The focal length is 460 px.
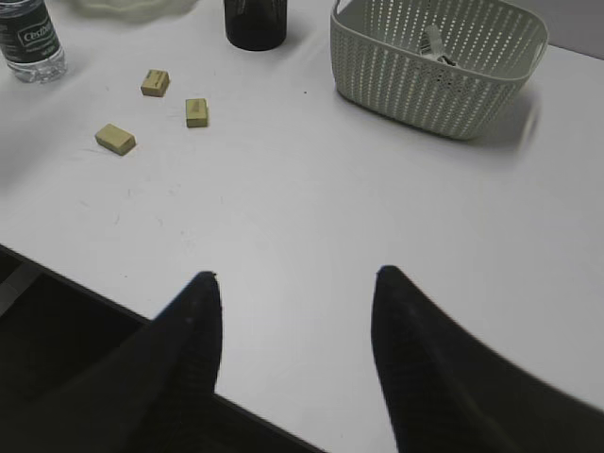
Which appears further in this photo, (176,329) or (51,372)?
(51,372)

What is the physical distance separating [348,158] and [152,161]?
192 millimetres

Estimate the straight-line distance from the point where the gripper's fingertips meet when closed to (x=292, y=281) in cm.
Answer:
25.6

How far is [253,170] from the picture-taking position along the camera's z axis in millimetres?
449

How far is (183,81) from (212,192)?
172mm

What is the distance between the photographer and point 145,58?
55.1 centimetres

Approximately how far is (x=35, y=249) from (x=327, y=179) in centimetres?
25.9

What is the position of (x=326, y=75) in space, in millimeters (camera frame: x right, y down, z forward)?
(27, -159, 552)

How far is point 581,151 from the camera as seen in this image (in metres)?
0.490

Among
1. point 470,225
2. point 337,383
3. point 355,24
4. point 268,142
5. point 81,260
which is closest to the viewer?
point 337,383

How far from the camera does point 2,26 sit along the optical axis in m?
0.457

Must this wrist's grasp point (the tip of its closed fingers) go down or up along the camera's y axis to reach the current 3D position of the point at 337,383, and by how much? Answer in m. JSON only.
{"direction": "down", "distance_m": 0.097}

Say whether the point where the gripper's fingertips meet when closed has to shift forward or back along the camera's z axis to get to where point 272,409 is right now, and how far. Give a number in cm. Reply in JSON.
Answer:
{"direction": "forward", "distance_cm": 19.3}

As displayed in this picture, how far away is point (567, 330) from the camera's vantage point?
1.183 feet

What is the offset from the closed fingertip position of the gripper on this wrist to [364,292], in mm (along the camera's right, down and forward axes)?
(50, 41, 251)

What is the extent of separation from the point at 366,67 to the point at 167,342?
425 mm

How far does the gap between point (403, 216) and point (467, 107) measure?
0.126m

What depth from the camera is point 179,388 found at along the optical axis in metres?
0.083

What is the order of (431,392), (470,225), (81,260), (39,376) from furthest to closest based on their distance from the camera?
1. (39,376)
2. (470,225)
3. (81,260)
4. (431,392)

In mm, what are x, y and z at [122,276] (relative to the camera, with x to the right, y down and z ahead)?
(-145, 54, 371)

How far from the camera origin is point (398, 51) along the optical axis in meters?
0.433

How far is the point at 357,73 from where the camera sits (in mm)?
478

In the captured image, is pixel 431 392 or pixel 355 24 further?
pixel 355 24

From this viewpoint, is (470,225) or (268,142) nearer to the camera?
(470,225)

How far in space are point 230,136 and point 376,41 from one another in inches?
6.69

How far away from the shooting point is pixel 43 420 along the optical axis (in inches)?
2.44

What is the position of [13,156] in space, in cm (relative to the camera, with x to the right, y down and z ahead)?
(-27.6, -5.0, 44.5)
